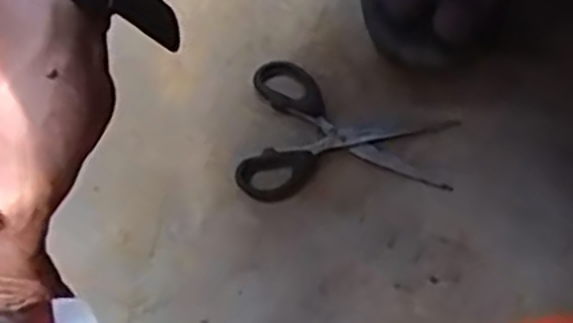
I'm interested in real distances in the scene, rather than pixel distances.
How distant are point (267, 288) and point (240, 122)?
4.54 inches

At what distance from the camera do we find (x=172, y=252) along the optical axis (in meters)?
0.530

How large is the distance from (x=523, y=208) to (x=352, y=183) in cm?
11.5

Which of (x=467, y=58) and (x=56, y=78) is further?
(x=467, y=58)

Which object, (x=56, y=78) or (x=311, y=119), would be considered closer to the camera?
(x=56, y=78)

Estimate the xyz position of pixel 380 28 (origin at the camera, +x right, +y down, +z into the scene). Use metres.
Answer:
(0.065, -0.090, 0.542)

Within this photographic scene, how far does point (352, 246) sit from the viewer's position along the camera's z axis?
519mm

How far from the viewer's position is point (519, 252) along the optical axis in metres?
0.500

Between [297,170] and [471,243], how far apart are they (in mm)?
125

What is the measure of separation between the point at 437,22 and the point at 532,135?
0.328 ft

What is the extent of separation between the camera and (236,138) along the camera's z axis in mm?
547

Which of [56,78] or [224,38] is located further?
[224,38]

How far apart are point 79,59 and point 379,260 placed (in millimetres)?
268

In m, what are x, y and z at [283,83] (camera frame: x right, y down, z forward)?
(-0.001, -0.053, 0.548)

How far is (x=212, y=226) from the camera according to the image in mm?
531

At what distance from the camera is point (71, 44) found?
1.007ft

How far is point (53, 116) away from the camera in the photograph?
293 mm

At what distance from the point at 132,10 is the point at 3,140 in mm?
94

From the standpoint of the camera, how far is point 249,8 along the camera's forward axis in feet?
1.887

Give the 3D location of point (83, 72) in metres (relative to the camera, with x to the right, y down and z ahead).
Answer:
(-0.075, -0.033, 0.310)

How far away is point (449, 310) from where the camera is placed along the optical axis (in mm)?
498
